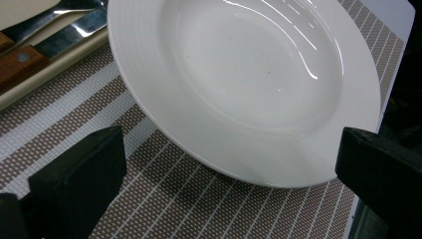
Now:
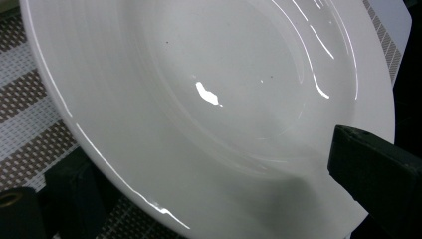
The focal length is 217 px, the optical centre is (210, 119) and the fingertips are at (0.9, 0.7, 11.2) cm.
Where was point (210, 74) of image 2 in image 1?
[221, 75]
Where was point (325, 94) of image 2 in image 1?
[314, 75]
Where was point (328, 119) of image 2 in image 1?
[318, 95]
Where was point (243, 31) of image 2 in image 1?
[243, 41]
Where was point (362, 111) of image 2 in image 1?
[349, 87]
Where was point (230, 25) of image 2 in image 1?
[233, 39]
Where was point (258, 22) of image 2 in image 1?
[254, 33]
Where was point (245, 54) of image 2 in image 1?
[246, 58]
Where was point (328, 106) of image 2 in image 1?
[317, 84]
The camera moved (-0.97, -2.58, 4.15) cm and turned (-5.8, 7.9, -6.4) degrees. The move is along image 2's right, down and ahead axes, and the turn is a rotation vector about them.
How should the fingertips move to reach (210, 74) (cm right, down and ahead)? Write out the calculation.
Same point in image 1: (221, 75)
Lens distortion: small
With the camera's turn undone = (221, 75) rotated by (5.8, -7.9, 6.4) degrees = (197, 51)
Disparity in y = 51 - 74 = -23 px
Pixels from centre = 51 - 119 = -68 px
Depth = (focal length * move down - pixels from centre * move ahead) / disparity = (217 * (-2.58) - (-68) * 4.15) / (-23) = (-559.86 - (-282.2)) / (-23) = -277.66 / (-23) = 12.1 cm
Right of the camera = (x - centre x) * depth / focal length = (210 - 210) * 12.1 / 217 = 0.0 cm
Down from the camera = (y - centre y) * depth / focal length = (74 - 119) * 12.1 / 217 = -2.5 cm
Offset = (right, down, depth) - fingertips = (0.0, -2.5, 12.1) - (0.9, 0.7, 11.2) = (-0.9, -3.2, 0.9) cm
Between the fingers? no
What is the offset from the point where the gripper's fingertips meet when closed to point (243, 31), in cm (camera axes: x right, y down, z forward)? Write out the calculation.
Same point in image 1: (243, 41)
Lens distortion: small
With the camera's turn undone = (243, 41) rotated by (5.8, -7.9, 6.4) degrees = (224, 19)
Disparity in x = 224 - 243 = -19 px
Pixels from centre = 224 - 210 = 14 px
Depth = (focal length * move right - pixels from centre * move ahead) / disparity = (217 * (-0.97) - 14 * 4.15) / (-19) = (-210.49 - 58.1) / (-19) = -268.59 / (-19) = 14.1 cm
Right of the camera = (x - centre x) * depth / focal length = (243 - 210) * 14.1 / 217 = 2.1 cm
Down from the camera = (y - centre y) * depth / focal length = (31 - 119) * 14.1 / 217 = -5.7 cm
Offset = (right, down, depth) - fingertips = (2.1, -5.7, 14.1) - (0.9, 0.7, 11.2) = (1.2, -6.4, 2.9) cm
Between the fingers? no
